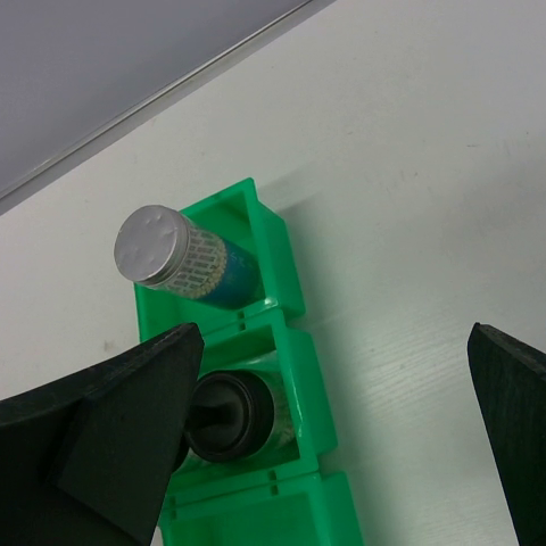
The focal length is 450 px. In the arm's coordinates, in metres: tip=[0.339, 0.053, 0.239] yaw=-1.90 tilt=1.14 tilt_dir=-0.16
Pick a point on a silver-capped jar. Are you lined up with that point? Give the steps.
Silver-capped jar: pixel (165, 253)
Spot straight below the gripper: (440, 366)
Gap right in the image ≈ -0.157 m
Gap up in the image ≈ 0.072 m
Image right, in the arm's axes = (cos(yaw), sin(yaw)) = (cos(-1.90), sin(-1.90)) = (-0.323, -0.946)
Image up, in the arm's axes = (-sin(yaw), cos(yaw)) = (0.946, -0.323)
Move = gap right × image right + gap up × image up = -0.157 × (-0.323, -0.946) + 0.072 × (0.946, -0.323) = (0.119, 0.125) m
Target = tip + move = (0.339, 0.053) + (0.119, 0.125) = (0.458, 0.178) m
Length of the move = √(0.119² + 0.125²) = 0.173 m
Lined up (within 0.02 m)? 0.173 ≥ 0.02, so no
